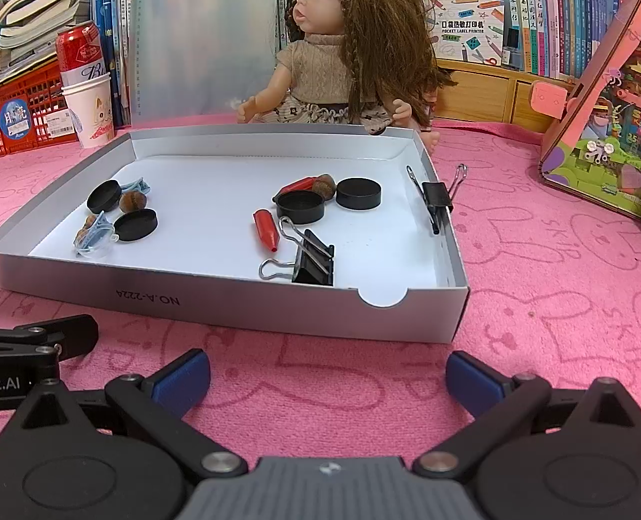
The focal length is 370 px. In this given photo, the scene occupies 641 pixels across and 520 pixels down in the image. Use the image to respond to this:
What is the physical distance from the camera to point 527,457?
0.051 metres

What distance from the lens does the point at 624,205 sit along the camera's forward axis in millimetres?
275

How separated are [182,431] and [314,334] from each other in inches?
4.35

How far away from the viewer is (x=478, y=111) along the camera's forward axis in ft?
1.475

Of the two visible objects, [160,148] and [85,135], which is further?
[85,135]

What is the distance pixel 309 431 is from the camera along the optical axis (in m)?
0.136

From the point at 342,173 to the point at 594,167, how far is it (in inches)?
9.77

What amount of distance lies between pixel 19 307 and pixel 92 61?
377mm

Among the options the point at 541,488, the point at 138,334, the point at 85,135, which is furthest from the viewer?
the point at 85,135

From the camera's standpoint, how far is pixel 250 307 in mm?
165

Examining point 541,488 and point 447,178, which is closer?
point 541,488

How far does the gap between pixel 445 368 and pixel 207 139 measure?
1.026 ft

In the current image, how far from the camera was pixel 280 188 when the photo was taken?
0.965ft

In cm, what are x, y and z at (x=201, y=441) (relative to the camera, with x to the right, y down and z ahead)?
(-2.3, 3.4, 6.2)

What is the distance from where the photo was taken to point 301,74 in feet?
1.253

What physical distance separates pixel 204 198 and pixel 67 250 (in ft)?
0.386

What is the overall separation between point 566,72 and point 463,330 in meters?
0.504

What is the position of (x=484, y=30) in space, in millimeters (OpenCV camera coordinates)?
(215, -308, 393)

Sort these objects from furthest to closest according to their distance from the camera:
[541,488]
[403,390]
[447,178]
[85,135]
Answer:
[85,135] → [447,178] → [403,390] → [541,488]

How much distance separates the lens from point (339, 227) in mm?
248

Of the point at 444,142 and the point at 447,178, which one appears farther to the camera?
the point at 444,142

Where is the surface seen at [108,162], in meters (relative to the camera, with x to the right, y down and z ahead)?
(-0.216, -0.099, 0.327)

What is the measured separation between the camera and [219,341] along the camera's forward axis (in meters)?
0.171
